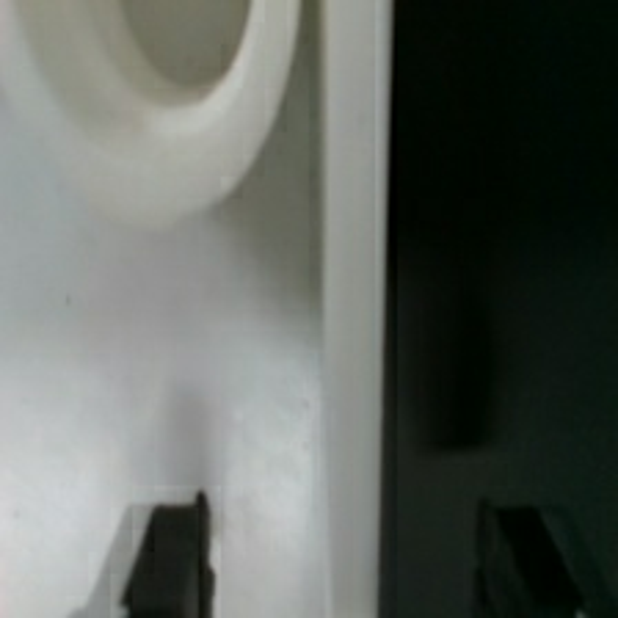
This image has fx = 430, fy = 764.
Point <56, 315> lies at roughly 0.08 m from the camera.
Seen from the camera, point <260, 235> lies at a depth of 0.08 m.
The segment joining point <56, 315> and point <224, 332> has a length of 0.03 m.
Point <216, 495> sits 0.09 m from the camera.
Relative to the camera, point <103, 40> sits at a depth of 0.07 m.
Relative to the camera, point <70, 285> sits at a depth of 0.08 m.
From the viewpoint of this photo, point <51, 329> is 0.08 m away.
